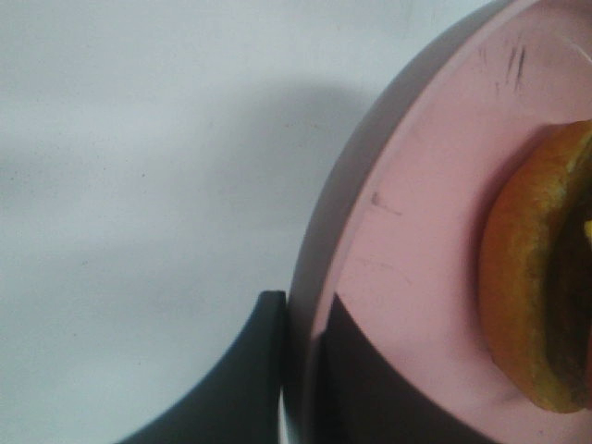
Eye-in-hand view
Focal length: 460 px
[request] Please estimate how far the surface at 67,102 lies from the burger @ 532,278. No need to be exact. Use a full sentence.
[reply] The vector from the surface at 67,102 to the burger @ 532,278 has a length of 20 cm.
[request] Need depth of the burger @ 532,278 from the camera. No need to be exact. Use a full sentence.
[reply] The range from the camera to the burger @ 532,278 is 14 cm.
[request] In the actual world, the surface at 78,371 is how far from the surface at 305,272? No need to be exact. Use a full sentence.
[reply] From the surface at 78,371 to the surface at 305,272 it is 20 cm.
